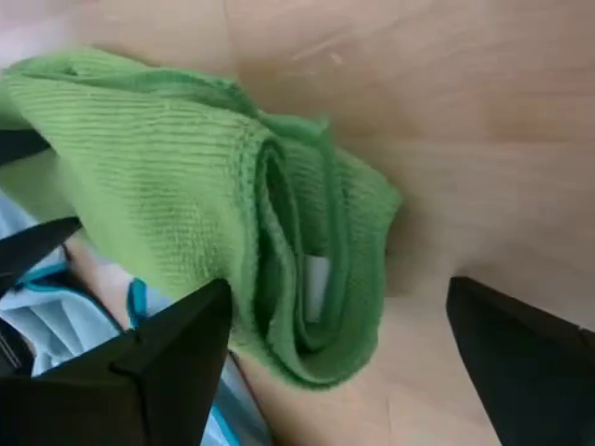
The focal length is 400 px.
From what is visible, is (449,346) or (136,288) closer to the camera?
(449,346)

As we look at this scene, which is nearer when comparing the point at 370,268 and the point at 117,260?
the point at 370,268

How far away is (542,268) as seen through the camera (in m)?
0.093

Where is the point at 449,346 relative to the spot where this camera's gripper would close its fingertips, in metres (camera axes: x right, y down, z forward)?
(0.035, 0.018, 0.012)

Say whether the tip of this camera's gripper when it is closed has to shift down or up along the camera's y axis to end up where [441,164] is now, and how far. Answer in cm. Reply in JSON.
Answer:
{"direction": "up", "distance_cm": 3.3}

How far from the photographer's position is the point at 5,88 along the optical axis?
0.516 ft

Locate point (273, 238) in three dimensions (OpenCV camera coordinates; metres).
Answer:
(-0.006, 0.004, 0.101)

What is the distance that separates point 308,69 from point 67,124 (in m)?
0.085

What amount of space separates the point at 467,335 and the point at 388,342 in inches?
1.73

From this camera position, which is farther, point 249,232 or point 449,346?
point 449,346

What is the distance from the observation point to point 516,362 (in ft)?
0.253

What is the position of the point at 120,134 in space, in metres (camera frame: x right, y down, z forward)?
(-0.053, -0.027, 0.120)

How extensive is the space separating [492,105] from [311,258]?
0.185ft

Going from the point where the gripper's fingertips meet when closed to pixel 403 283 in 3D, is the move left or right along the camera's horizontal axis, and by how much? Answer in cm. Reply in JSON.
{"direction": "right", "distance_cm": 2.0}

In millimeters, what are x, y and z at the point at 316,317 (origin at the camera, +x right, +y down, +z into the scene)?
(6, 27, 114)

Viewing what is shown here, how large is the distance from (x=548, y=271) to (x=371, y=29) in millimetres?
69

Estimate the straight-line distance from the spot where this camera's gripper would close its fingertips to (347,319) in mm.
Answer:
10

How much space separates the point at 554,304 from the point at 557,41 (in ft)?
0.194

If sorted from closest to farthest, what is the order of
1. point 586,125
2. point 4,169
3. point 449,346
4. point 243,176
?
point 586,125 → point 243,176 → point 449,346 → point 4,169

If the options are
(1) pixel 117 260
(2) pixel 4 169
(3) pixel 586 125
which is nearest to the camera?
(3) pixel 586 125

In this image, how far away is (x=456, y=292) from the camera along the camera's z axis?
3.96 inches

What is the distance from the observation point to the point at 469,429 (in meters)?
0.133

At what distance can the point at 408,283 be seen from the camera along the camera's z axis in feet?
0.388

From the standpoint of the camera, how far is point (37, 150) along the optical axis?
6.78 inches

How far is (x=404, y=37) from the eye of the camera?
0.086 metres

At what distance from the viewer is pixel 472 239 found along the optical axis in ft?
0.327
